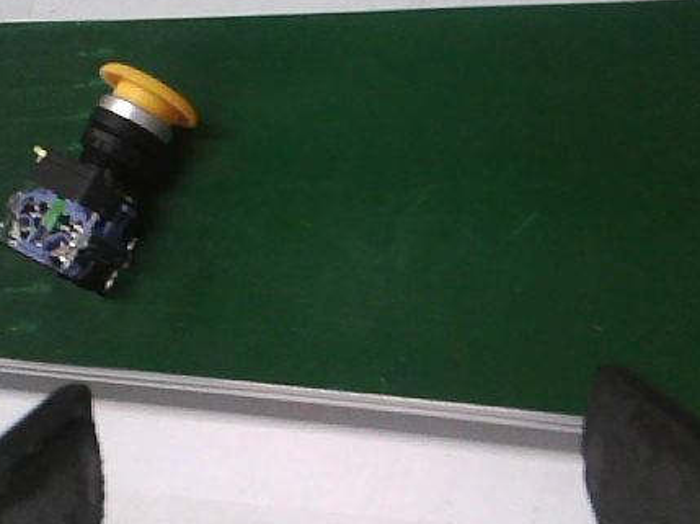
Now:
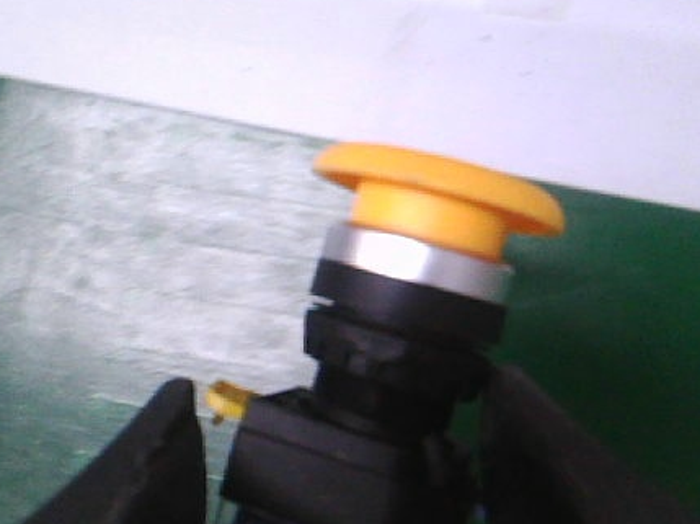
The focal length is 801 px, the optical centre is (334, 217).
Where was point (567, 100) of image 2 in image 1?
hidden
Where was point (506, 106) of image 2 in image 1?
hidden
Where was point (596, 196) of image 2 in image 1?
[553, 11]
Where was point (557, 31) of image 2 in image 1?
out of view
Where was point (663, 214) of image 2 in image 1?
[601, 12]
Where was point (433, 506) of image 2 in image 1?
on the gripper
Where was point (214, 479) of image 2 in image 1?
on the gripper
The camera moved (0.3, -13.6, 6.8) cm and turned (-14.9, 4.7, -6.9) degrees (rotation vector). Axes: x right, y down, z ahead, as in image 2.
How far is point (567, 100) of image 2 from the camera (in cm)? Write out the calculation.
In image 1: hidden, so can't triangulate
Depth ≈ 28.2 cm
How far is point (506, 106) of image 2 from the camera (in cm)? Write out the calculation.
In image 1: hidden, so can't triangulate
Depth ≈ 28.4 cm
